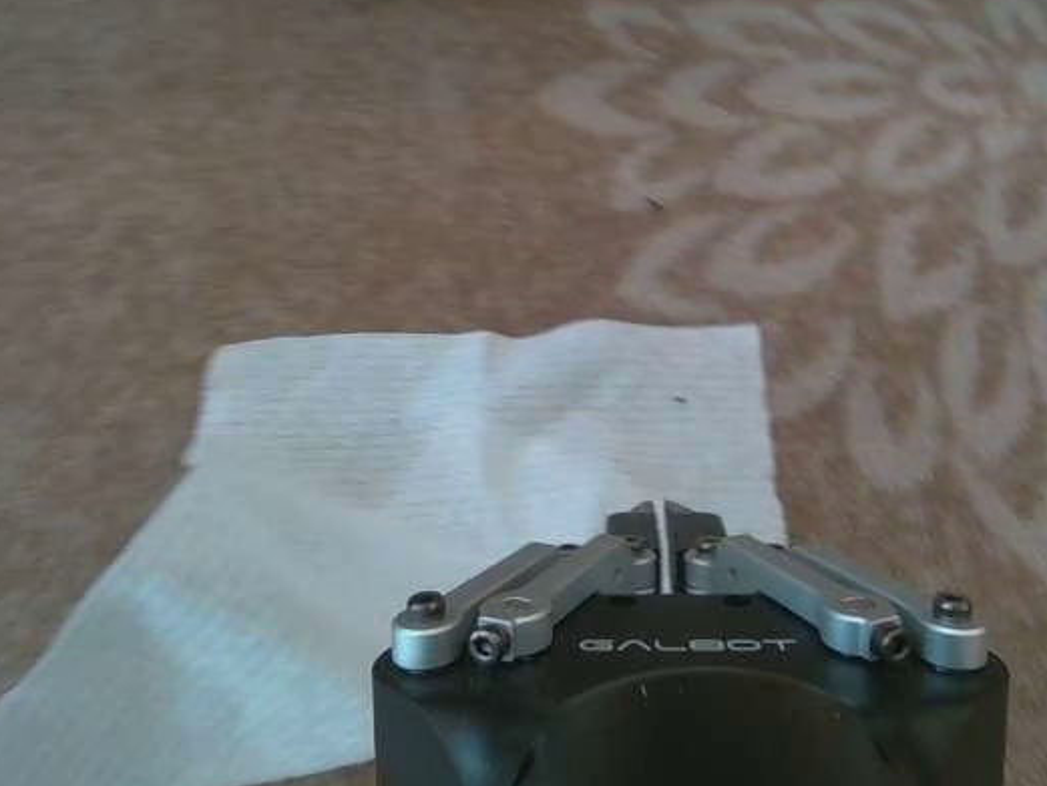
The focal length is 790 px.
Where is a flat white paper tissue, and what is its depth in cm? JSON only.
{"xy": [453, 501], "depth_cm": 24.0}
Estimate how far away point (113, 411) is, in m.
0.25
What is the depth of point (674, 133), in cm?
33.0
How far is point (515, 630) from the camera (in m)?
0.12
